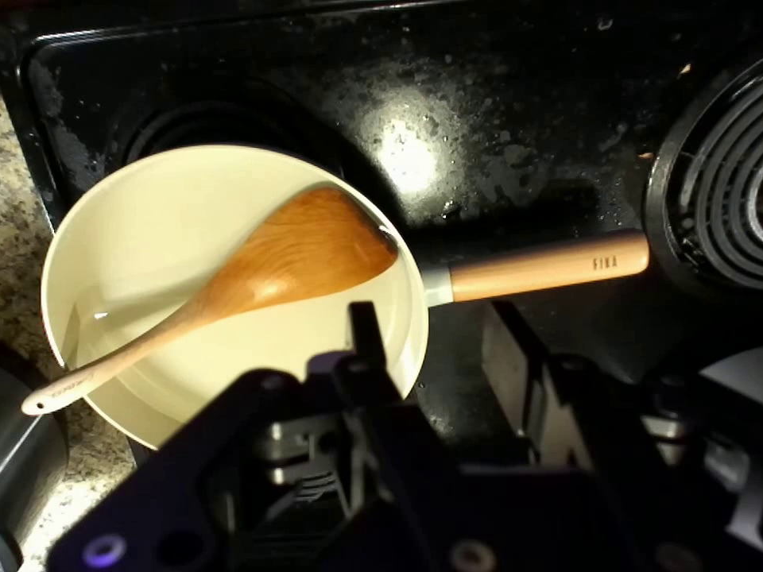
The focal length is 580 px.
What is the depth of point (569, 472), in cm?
9.7
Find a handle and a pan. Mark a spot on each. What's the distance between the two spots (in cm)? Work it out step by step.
Handle: pixel (605, 257), depth ≈ 41.4 cm
Pan: pixel (153, 229), depth ≈ 44.5 cm
Difference across the image ≈ 33.1 cm
Depth difference = 44.5 − 41.4 = 3.1 cm
Distance = √(difference across the image² + depth difference²) = √(33.1² + 3.1²) = 33.2 cm
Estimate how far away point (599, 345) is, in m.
0.523
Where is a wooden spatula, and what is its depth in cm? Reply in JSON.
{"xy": [315, 251], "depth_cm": 44.0}
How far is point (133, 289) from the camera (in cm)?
47.4
